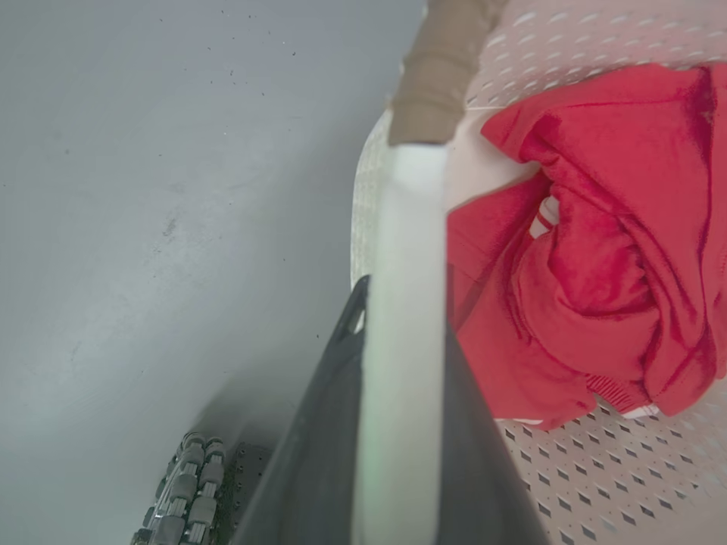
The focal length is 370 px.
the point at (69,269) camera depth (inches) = 15.8
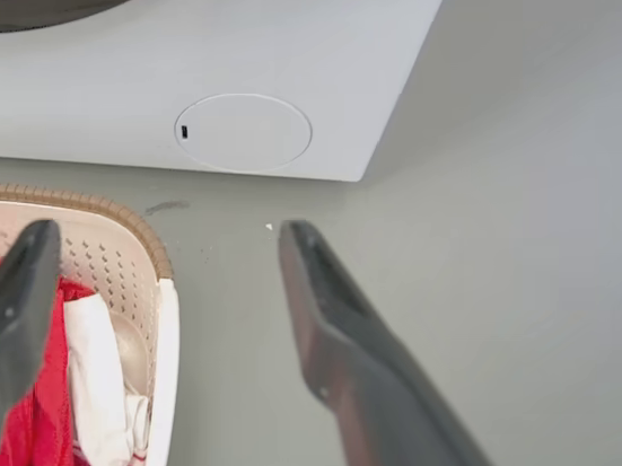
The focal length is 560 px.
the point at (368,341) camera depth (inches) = 3.4
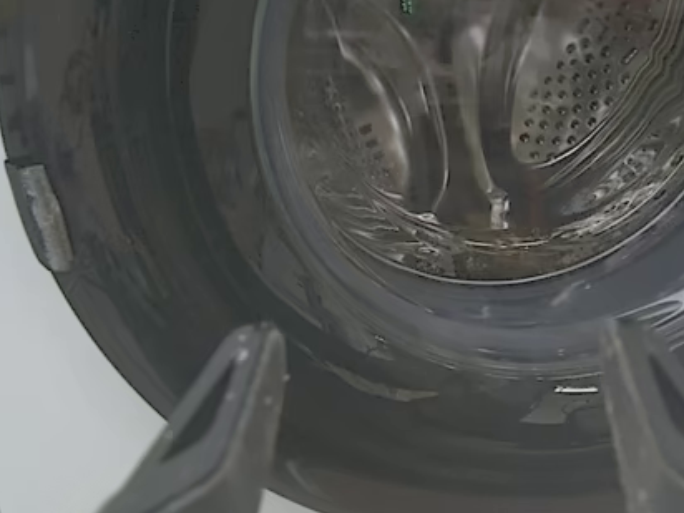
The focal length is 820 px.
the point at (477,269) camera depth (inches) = 18.6
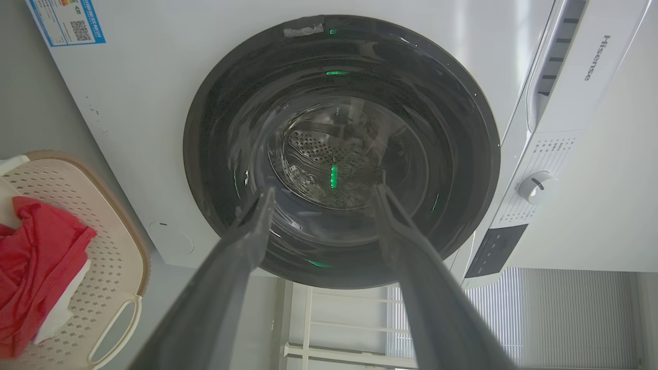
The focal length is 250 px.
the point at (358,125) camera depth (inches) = 16.5
